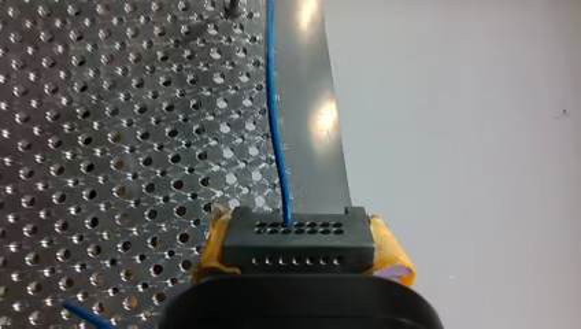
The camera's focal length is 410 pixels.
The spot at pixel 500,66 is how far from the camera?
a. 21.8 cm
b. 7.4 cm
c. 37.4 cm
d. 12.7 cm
c.
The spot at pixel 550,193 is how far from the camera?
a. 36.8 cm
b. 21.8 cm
a.
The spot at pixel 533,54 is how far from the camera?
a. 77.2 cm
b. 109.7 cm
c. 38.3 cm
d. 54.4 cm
c.
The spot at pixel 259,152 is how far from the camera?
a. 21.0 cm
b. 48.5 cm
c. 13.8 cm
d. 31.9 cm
d.
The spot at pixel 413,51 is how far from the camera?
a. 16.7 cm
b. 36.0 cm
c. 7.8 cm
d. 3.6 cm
b.
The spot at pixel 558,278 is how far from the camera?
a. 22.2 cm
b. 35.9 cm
b.
